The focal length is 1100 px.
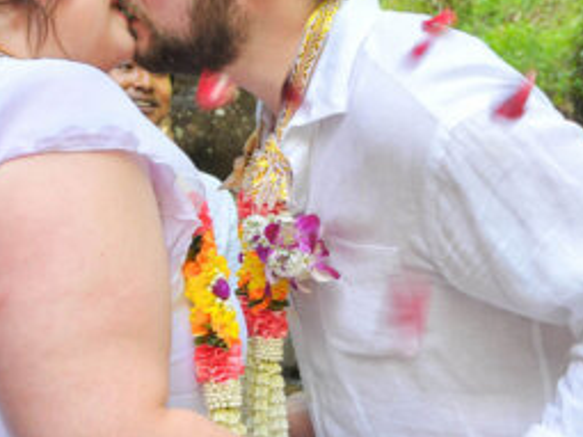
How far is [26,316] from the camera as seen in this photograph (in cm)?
115

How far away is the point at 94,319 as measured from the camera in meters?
1.16

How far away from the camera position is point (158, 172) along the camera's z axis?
135 centimetres

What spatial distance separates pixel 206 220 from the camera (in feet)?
5.23

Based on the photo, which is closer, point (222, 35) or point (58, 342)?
point (58, 342)

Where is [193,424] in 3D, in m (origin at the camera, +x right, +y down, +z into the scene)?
(-0.10, 0.22, 1.20)

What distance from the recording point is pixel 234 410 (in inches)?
59.9

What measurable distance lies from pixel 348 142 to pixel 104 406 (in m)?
0.60

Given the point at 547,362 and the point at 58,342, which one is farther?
the point at 547,362

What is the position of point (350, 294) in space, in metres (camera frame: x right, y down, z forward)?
(0.09, 0.11, 1.61)

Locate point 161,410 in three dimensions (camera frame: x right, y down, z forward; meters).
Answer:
(-0.14, 0.20, 1.19)

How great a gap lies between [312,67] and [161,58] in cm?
28

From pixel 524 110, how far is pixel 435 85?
5.2 inches

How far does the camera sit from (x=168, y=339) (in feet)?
4.10

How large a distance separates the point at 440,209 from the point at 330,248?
21cm

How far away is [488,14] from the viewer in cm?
1967

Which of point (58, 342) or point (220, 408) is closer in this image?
point (58, 342)

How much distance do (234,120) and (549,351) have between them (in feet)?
22.7

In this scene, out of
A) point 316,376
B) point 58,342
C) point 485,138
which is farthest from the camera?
point 316,376

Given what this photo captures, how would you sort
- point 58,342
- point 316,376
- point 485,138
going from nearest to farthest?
point 58,342 → point 485,138 → point 316,376

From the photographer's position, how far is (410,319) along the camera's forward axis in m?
1.59

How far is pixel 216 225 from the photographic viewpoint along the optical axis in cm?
185

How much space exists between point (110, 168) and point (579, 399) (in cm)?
67
